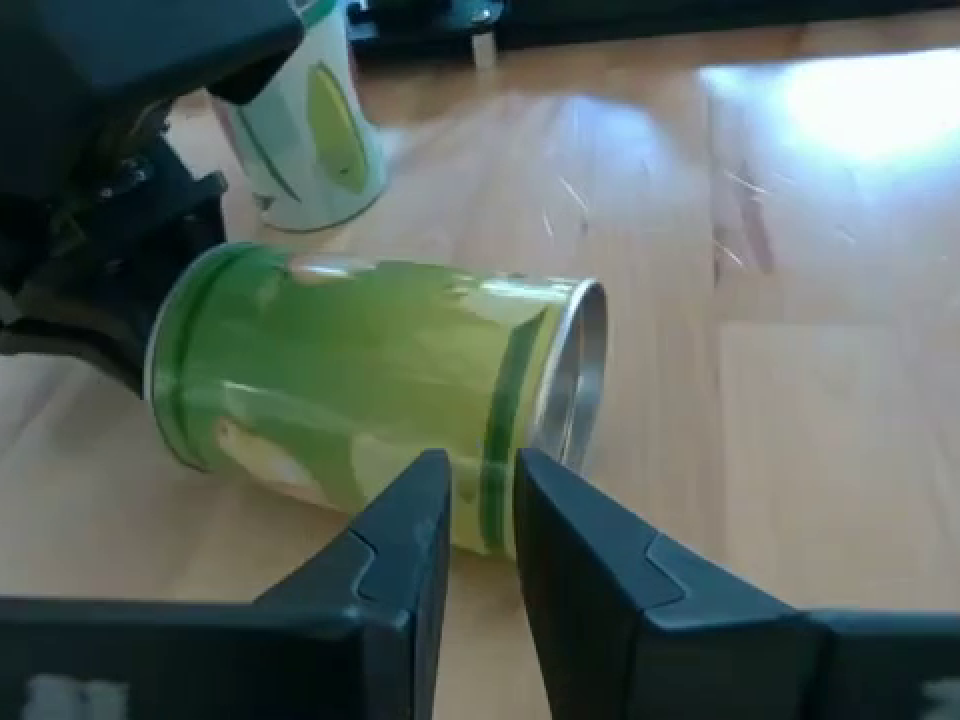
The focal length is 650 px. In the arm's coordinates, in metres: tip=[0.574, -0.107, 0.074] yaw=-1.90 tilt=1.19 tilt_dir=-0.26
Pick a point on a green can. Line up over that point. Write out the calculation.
Green can: pixel (335, 363)
Spot straight below the gripper: (505, 651)
Error right in the picture ≈ -0.028 m
Error up in the picture ≈ 0.037 m
Picture right, in the arm's axes = (cos(yaw), sin(yaw)) = (cos(-1.90), sin(-1.90)) = (-0.323, -0.946)
Picture up, in the arm's axes = (-sin(yaw), cos(yaw)) = (0.946, -0.323)
Move = error right × picture right + error up × picture up = -0.028 × (-0.323, -0.946) + 0.037 × (0.946, -0.323) = (0.044, 0.015) m
Goal = tip + move = (0.574, -0.107) + (0.044, 0.015) = (0.618, -0.092) m
Distance to move = √(0.044² + 0.015²) = 0.046 m
Lined up already (within 0.02 m)? 0.046 ≥ 0.02, so no
